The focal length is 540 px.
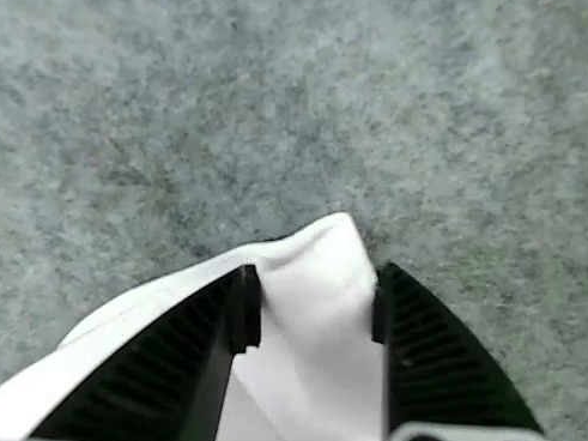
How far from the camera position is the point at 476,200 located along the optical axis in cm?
12.0

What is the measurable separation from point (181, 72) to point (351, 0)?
0.035 metres

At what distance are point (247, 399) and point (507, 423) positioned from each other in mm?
74

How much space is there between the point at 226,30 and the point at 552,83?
6.3cm

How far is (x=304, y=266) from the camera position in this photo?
0.123 m

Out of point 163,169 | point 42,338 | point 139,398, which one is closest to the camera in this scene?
point 139,398

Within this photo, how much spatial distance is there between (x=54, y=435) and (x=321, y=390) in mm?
70

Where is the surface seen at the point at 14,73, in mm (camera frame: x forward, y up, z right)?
(107, 29, -56)

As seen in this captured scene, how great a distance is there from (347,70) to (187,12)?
32mm

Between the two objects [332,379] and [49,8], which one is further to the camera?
[332,379]

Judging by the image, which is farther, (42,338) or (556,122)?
(42,338)

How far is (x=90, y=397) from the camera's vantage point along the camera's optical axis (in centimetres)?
8.9

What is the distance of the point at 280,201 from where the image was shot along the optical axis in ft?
0.400

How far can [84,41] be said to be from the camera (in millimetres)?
103

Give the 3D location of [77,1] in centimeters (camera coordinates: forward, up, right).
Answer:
(9.9, 4.0, -4.0)

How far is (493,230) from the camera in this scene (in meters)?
0.124

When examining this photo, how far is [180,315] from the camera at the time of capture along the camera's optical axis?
0.364ft

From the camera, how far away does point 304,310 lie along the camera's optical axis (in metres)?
0.125

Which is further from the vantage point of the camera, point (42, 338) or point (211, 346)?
point (42, 338)

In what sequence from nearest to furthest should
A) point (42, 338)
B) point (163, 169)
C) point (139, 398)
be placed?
1. point (139, 398)
2. point (163, 169)
3. point (42, 338)

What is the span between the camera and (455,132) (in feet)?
0.364

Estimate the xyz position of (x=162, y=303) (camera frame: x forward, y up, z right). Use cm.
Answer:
(13.4, -2.0, -3.2)

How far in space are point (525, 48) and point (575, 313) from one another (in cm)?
6.9
